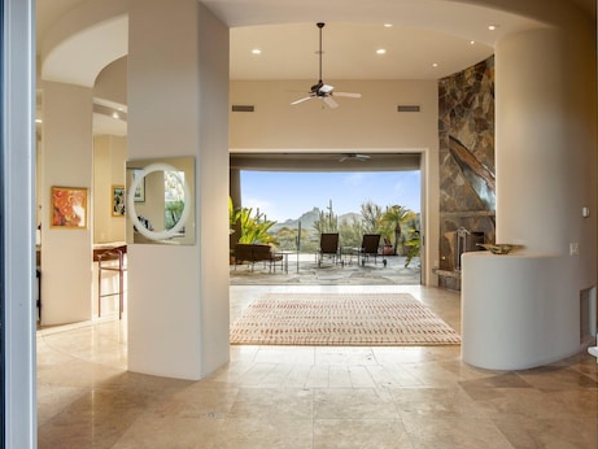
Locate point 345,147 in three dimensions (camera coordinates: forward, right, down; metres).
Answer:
(8.80, 0.99, -1.62)

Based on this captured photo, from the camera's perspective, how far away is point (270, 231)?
13434 millimetres

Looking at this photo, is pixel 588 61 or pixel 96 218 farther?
pixel 96 218

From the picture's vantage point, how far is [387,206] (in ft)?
43.0

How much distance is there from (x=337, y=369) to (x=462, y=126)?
243 inches

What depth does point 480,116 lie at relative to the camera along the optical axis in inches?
305

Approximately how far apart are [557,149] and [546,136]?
6.6 inches

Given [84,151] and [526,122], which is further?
[84,151]

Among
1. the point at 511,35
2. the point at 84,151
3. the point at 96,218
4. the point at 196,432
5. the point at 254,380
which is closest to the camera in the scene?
the point at 196,432

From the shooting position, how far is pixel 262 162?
39.2 feet

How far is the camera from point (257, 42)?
6.82m

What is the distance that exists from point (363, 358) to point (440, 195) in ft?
18.1

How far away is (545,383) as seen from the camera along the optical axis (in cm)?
346

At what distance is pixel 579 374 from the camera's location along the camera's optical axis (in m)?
3.64

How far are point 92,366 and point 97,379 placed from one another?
39 cm

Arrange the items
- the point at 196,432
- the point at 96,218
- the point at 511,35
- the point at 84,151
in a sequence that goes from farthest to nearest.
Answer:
the point at 96,218 > the point at 84,151 > the point at 511,35 > the point at 196,432

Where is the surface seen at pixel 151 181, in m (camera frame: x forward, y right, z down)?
(3.83, -1.34, -0.39)

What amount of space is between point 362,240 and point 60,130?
8467 millimetres

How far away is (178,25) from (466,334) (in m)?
3.93

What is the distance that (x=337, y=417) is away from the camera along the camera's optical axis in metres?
2.91

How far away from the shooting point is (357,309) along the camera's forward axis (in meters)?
6.55

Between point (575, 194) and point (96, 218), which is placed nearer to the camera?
point (575, 194)

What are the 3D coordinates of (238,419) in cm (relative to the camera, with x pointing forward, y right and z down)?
(288, -42, 136)
